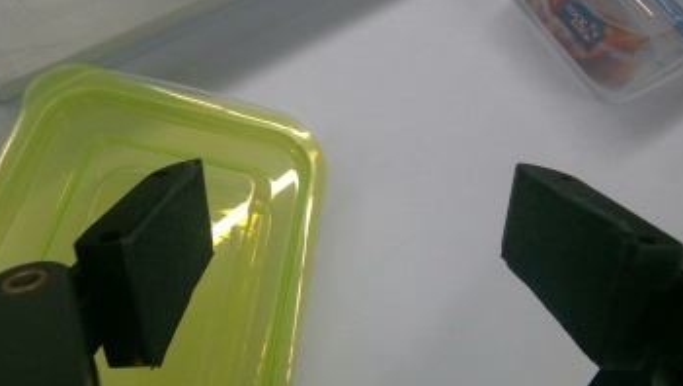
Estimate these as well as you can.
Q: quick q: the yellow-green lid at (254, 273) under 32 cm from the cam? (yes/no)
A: yes
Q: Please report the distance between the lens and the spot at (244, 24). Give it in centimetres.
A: 25
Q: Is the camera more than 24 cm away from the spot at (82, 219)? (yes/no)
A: no
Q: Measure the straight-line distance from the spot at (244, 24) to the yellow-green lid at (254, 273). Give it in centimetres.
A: 16
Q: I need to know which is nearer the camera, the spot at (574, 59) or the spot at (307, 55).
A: spot at (307, 55)
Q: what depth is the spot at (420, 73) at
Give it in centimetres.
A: 26
